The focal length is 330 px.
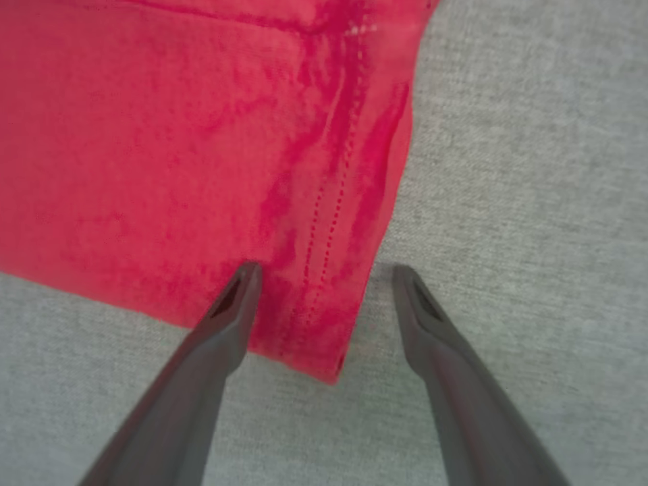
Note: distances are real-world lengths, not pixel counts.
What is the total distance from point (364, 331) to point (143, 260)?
0.07 metres

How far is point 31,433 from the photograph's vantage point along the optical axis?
12.7 centimetres

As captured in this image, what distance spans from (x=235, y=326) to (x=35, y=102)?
3.63 inches

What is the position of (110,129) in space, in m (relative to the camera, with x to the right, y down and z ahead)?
(-0.063, -0.034, 0.094)

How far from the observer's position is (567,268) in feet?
0.30

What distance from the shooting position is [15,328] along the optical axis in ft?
0.37

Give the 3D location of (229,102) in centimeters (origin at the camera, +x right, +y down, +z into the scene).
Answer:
(-2.6, -3.9, 9.0)

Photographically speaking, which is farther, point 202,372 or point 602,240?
point 602,240

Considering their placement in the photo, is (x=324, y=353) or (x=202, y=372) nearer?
(x=202, y=372)

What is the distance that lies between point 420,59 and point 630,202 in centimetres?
6.8

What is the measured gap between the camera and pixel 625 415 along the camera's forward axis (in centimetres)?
10.0

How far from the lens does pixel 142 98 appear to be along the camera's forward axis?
9.1 cm

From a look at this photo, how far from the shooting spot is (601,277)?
92 millimetres

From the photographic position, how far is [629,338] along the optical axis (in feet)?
0.31

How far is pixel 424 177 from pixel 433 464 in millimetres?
93

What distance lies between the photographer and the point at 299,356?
0.10 meters

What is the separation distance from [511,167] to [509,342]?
0.164 ft

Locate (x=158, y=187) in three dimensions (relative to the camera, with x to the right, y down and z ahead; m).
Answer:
(-0.050, -0.017, 0.096)

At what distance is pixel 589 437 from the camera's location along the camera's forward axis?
0.10 m

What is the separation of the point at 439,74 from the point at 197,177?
72 millimetres

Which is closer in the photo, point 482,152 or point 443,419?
point 443,419
